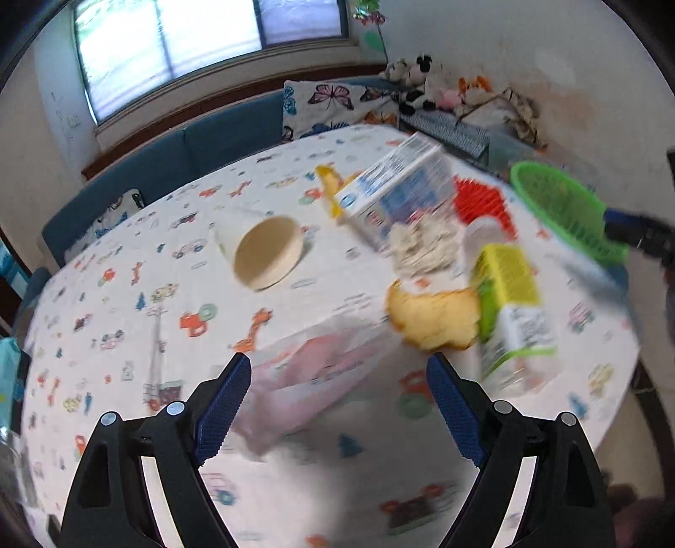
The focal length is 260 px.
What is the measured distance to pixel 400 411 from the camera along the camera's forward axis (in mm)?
164

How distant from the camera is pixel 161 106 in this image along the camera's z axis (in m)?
1.136

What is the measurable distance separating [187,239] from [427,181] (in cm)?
31.9

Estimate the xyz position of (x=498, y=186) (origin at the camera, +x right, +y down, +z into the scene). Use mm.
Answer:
(254, -157, 327)

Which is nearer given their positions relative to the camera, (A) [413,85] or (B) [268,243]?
(B) [268,243]

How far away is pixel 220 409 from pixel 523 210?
0.401 m

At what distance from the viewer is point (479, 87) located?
2.596 feet

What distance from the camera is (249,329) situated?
0.724 feet

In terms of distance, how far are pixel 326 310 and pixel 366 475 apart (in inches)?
5.48

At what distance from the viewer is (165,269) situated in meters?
0.293

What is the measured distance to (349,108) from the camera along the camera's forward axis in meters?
1.002

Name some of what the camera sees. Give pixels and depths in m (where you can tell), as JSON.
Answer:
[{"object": "worktop", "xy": [126, 269], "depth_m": 0.311}, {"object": "pink plastic bag", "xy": [312, 371]}]

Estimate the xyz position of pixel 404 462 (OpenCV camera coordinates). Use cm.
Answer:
(4.5, 11.7, 14.0)

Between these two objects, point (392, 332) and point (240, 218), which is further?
point (240, 218)

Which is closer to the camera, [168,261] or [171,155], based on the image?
[168,261]

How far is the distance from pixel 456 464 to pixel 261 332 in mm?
188

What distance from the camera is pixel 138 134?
3.102 ft

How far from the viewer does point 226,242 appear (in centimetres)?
22.4
